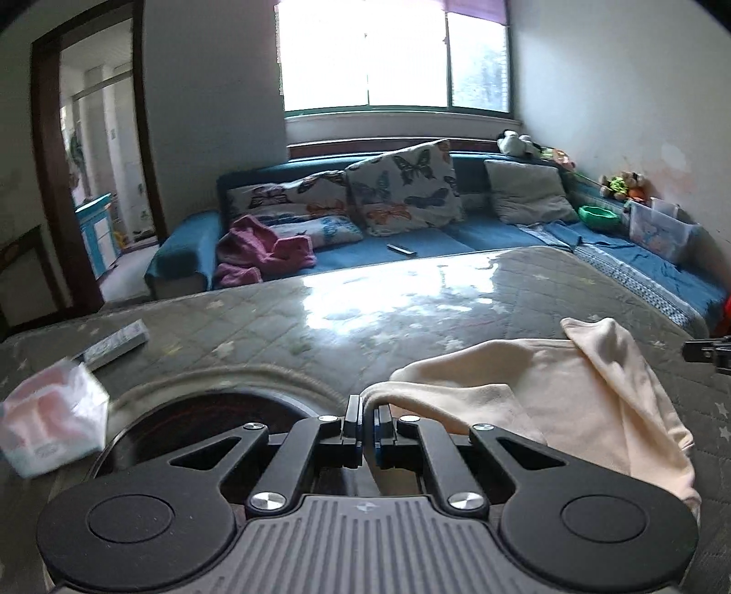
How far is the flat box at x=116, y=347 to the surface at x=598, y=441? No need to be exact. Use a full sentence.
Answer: The 3D distance between the flat box at x=116, y=347 and the surface at x=598, y=441 comes to 510 mm.
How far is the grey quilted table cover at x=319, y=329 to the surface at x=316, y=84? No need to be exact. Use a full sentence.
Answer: The 3D distance between the grey quilted table cover at x=319, y=329 and the surface at x=316, y=84 comes to 2503 mm.
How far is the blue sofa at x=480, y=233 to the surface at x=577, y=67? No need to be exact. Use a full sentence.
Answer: The 3D distance between the blue sofa at x=480, y=233 and the surface at x=577, y=67 comes to 1725 mm.
